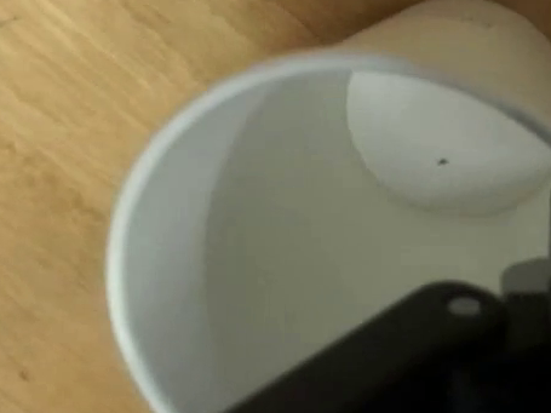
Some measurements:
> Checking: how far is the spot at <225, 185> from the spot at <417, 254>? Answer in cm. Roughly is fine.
7 cm
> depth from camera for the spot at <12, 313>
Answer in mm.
294 mm
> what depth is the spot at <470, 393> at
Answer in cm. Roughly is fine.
12 cm
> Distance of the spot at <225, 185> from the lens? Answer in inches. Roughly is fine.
8 in
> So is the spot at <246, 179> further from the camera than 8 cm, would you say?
yes
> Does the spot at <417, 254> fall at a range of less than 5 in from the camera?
no
